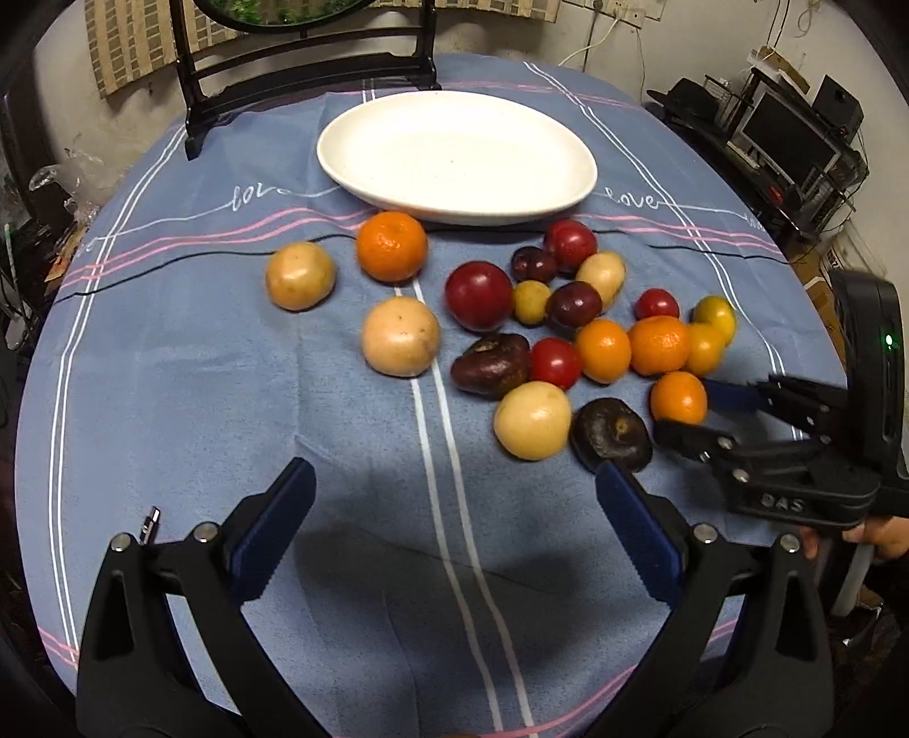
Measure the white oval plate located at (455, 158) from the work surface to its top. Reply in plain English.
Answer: Its top is 3.1 cm up.
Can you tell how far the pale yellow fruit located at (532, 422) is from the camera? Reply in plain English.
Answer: It's about 15.6 cm away.
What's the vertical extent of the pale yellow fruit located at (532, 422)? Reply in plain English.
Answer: It stands 2.7 cm high.
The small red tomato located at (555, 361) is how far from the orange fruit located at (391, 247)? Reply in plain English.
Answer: Somewhere around 11.4 cm.
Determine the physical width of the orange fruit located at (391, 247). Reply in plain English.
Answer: Maybe 4.5 cm.
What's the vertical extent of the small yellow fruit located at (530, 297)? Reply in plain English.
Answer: Its top is 1.6 cm up.
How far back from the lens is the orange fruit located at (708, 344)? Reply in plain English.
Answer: About 18.8 cm from the camera.
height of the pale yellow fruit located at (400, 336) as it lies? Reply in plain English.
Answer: It's 2.3 cm tall.
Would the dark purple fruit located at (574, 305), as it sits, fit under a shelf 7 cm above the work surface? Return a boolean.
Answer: true
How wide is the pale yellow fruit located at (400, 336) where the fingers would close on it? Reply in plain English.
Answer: Probably around 4.1 cm.
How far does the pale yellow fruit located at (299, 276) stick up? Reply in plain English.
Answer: I'd say 2.3 cm.
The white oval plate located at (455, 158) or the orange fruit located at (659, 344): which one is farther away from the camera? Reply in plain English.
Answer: The white oval plate is farther.
